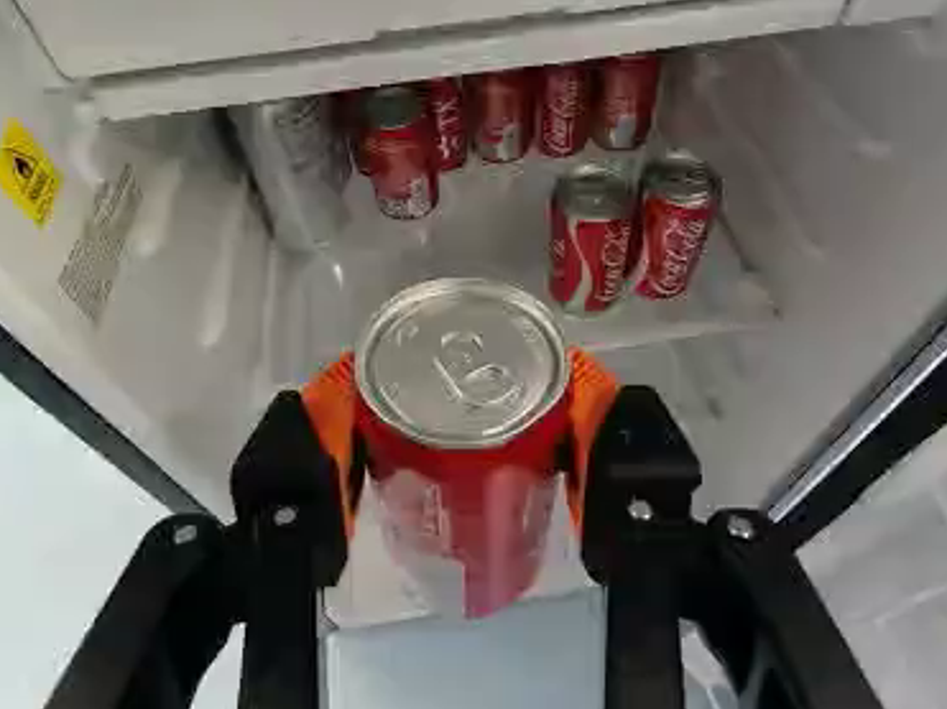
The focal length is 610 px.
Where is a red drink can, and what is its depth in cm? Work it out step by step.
Pixel: (677, 182)
Opposite edges: (638, 222), (709, 227)
Apparent size = √((709 - 638)² + (227 - 222)²) = 71 px
Actual size ≈ 4.5 cm
Depth = focal length · actual size / apparent size = 610 · 4.5 / 71 = 38.7 cm
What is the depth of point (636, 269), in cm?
44.3
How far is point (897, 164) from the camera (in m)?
0.314
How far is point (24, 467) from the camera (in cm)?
83.1
